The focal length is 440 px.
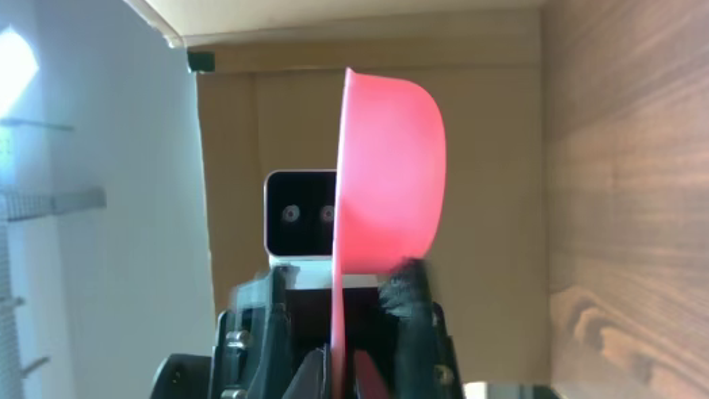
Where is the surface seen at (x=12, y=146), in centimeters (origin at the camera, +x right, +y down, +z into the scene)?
(-168.1, -26.0, 209.1)

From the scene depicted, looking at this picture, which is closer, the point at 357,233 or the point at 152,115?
the point at 357,233

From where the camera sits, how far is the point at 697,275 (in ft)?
1.643

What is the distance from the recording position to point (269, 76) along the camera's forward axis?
0.948m

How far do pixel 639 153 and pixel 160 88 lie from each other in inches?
89.18

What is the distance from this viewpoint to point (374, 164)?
133 millimetres

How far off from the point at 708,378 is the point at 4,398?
8.619 ft

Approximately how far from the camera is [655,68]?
1.843 ft

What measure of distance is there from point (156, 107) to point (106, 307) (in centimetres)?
114.5

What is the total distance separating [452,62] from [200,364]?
81.5cm

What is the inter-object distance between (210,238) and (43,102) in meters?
1.999

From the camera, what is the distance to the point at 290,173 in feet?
0.691

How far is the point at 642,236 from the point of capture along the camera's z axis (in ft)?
1.967

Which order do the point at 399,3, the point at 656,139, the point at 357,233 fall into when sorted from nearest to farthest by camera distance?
1. the point at 357,233
2. the point at 656,139
3. the point at 399,3

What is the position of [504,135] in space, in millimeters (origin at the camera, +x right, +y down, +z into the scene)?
(307, -130, 915)

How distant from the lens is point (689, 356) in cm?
51.7

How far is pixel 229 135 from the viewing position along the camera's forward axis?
0.964 metres

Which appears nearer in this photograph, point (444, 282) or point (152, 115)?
point (444, 282)

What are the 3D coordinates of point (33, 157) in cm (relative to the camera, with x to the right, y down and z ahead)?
(-166.6, -21.7, 220.6)

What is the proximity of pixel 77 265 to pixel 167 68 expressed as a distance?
3.918 ft

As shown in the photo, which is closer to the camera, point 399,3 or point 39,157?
point 399,3

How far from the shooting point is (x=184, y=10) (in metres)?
0.817

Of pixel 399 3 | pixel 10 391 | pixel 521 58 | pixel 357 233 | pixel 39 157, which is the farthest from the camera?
pixel 39 157
